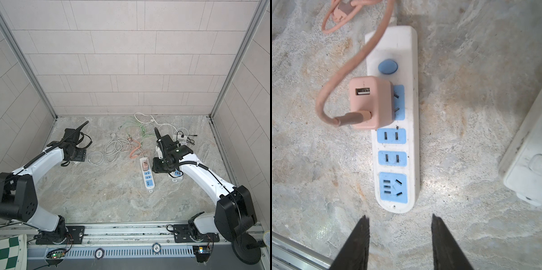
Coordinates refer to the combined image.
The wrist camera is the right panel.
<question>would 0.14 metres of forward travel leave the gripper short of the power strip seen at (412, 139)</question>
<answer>nope</answer>
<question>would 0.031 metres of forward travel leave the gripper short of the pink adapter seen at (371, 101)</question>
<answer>yep</answer>
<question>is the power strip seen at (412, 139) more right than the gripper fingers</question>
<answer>yep</answer>
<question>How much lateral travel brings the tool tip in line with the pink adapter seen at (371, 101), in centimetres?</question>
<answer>left by 2.6</answer>
